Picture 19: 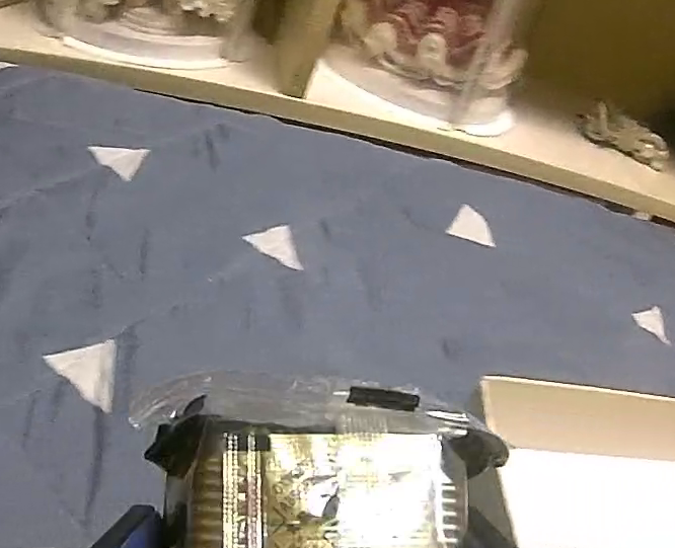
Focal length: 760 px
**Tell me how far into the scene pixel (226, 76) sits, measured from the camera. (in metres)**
It's about 0.566 m away.

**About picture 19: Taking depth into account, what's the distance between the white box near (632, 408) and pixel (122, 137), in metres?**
Estimated: 0.351 m.

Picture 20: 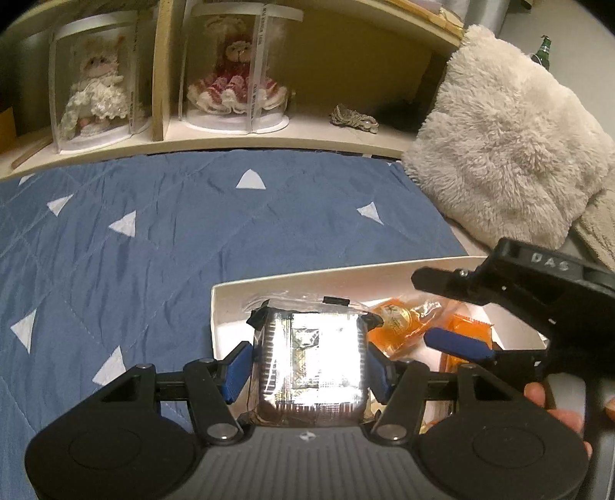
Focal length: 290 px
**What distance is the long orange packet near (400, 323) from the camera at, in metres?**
That's 0.233 m.

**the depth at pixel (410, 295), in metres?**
The camera is 0.289 m from pixel (410, 295).

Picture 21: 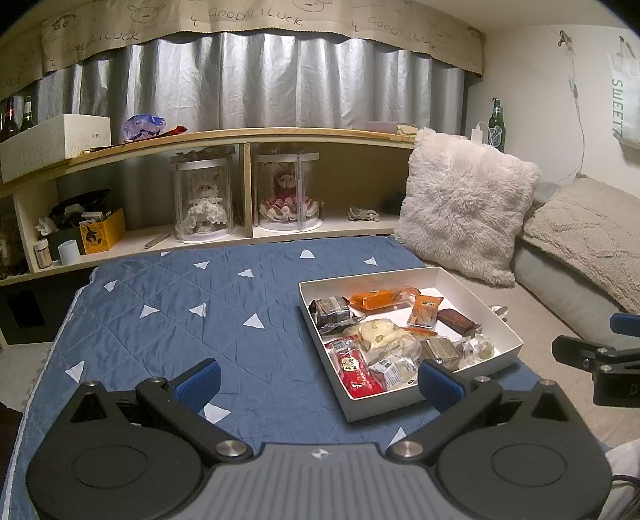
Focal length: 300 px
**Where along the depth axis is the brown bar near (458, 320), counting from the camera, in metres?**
0.514 m, roughly.

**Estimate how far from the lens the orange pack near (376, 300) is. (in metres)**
Approximately 0.545 m.

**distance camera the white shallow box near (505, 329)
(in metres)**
I'd estimate 0.450 m.

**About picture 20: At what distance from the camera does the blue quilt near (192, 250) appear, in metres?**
About 0.262 m.

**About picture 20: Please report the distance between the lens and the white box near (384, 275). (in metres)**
It's about 0.258 m away.

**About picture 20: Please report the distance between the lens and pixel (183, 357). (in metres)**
0.203 m or so.

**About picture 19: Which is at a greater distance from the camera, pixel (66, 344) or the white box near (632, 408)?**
Probably the white box near (632, 408).

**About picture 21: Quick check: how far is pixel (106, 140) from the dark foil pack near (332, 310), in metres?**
Approximately 0.881 m.

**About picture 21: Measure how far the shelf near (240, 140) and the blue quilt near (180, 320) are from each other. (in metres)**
About 0.444 m.

